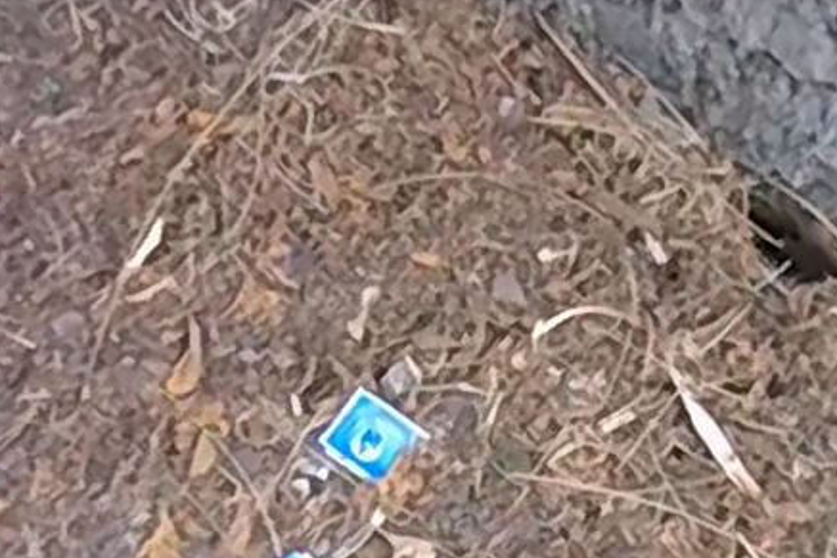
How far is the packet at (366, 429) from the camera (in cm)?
96.5
